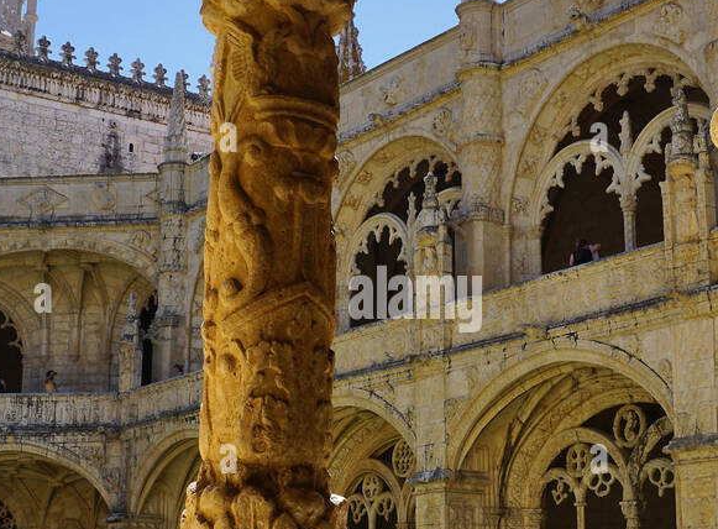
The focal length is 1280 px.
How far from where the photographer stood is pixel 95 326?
26.2 metres

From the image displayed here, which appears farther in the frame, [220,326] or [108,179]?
[108,179]

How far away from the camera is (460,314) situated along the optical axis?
56.4 ft

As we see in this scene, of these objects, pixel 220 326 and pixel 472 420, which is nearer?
pixel 220 326

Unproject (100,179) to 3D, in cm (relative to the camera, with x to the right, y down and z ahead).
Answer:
(-495, -161, 2507)

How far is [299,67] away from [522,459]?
14.8 meters

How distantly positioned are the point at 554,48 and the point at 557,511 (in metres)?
8.43

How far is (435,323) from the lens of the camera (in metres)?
17.4

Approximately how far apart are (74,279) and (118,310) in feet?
3.46

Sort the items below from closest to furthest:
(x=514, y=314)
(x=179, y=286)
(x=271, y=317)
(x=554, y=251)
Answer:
(x=271, y=317) → (x=514, y=314) → (x=554, y=251) → (x=179, y=286)

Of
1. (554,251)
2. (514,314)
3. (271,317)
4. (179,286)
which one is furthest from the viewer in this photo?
(179,286)

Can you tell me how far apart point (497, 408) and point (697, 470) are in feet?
11.9

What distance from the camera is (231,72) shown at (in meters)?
3.00

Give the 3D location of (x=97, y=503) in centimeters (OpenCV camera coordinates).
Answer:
(-539, 493, 2637)

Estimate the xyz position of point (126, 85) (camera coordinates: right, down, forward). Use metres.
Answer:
(-5.72, -4.38, 32.36)

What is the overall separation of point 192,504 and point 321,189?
2.52ft

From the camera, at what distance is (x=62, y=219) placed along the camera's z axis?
2479 centimetres

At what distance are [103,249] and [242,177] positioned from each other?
73.4 feet

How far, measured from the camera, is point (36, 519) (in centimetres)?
2616

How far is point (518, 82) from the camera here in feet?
59.8

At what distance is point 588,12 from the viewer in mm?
17042

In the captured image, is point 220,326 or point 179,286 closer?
point 220,326

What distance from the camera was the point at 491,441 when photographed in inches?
670
